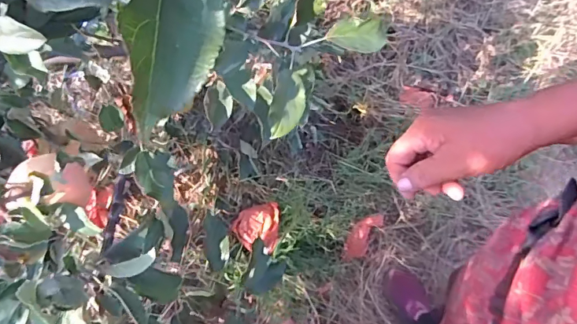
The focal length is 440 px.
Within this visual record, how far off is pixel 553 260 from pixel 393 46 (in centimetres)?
118.0

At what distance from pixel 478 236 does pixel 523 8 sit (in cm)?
69.7

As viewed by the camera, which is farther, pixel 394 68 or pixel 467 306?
pixel 394 68

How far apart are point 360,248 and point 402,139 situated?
2.861 ft

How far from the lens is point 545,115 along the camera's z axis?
0.348m

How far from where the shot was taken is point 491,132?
0.358m

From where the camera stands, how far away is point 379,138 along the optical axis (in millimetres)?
1254

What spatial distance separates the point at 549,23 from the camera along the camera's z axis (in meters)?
1.339

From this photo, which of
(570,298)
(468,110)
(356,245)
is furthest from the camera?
(356,245)

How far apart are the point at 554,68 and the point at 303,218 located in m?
0.885

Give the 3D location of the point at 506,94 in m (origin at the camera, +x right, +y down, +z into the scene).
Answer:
(0.637, -0.199, 1.344)

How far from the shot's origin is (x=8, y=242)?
33.1 cm

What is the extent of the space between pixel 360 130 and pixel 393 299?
0.486m

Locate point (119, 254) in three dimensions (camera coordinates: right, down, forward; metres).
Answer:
(-0.162, 0.089, 0.410)

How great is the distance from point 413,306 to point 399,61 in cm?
72.8

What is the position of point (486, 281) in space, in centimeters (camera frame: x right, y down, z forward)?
(18.2, 11.0, 42.5)

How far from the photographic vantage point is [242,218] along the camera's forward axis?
3.693ft

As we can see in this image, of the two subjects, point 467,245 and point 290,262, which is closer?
point 290,262

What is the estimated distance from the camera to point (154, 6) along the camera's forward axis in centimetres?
15.5

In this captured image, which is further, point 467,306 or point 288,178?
point 288,178

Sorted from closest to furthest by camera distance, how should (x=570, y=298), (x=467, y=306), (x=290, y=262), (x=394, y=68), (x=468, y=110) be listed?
(x=570, y=298)
(x=468, y=110)
(x=467, y=306)
(x=290, y=262)
(x=394, y=68)

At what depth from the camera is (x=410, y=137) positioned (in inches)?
15.27

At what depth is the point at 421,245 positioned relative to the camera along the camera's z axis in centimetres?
124.4
